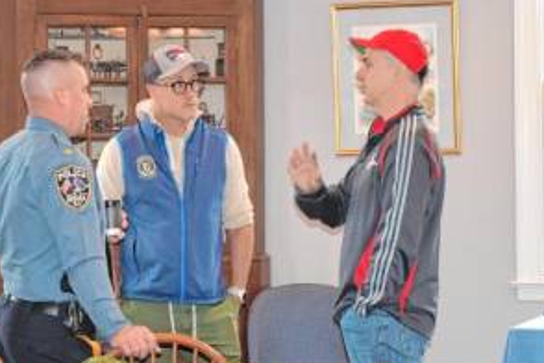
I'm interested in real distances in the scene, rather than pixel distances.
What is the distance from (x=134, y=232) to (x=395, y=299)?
1.00m

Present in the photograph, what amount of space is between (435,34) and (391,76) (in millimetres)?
2611

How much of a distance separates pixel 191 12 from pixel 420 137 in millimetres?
2587

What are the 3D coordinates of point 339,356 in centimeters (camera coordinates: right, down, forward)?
(28, 72, 677)

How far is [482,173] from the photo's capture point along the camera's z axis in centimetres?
722

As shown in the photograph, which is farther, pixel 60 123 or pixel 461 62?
pixel 461 62

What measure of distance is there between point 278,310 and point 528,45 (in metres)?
1.59

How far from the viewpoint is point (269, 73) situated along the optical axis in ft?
24.2

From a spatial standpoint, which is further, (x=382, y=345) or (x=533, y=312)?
(x=533, y=312)

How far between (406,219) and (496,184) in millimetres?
2738

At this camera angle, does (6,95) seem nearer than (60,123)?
No

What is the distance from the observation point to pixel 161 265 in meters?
5.08

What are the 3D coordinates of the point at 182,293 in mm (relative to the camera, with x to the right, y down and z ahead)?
(-278, 347, 5066)

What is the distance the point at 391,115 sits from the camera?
4.64 metres

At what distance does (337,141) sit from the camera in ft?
24.2

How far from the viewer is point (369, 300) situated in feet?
15.0

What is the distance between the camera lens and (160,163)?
5191 mm

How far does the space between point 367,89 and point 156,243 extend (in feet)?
2.87

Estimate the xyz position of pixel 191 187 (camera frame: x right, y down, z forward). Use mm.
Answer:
(-256, 21, 5194)

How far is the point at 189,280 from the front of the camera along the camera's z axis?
5059 mm

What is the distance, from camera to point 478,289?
720 cm
